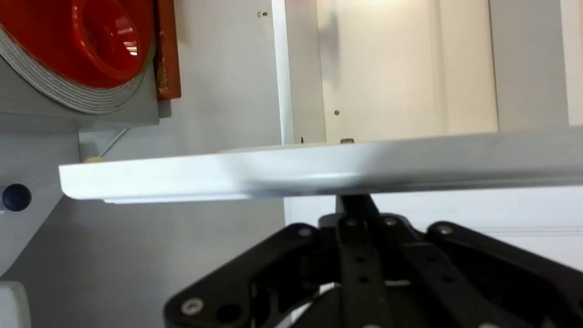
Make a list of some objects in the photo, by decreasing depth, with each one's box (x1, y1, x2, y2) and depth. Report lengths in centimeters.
orange book: [154, 0, 181, 100]; 82.9 cm
red plastic bowl: [72, 0, 144, 80]; 62.5 cm
gray round placemat: [0, 27, 145, 114]; 58.3 cm

